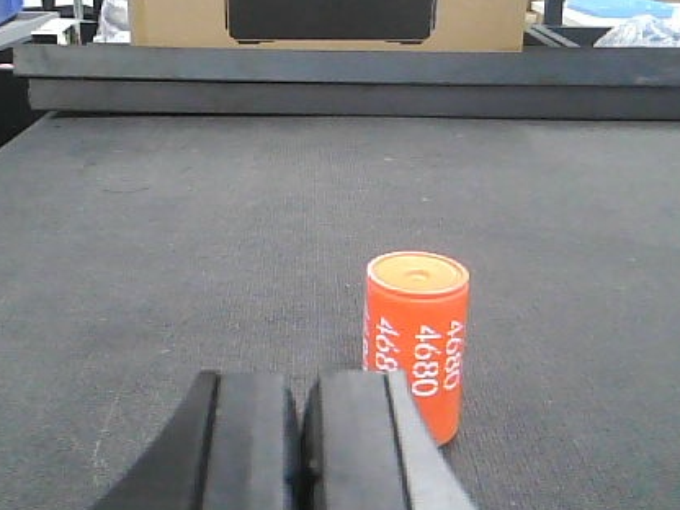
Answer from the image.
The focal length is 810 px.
**What's the depth of the spot at pixel (x=388, y=46) in this frame? Give it in inches. Digits only.**
36.0

**How much distance lies between the spot at pixel (x=249, y=22) and the spot at pixel (x=388, y=46), point to point? Give it in inches. Digits only.**
6.3

**Given the spot at pixel (x=651, y=107) and the spot at pixel (x=306, y=178), return the one farther from the camera.**
spot at pixel (x=651, y=107)

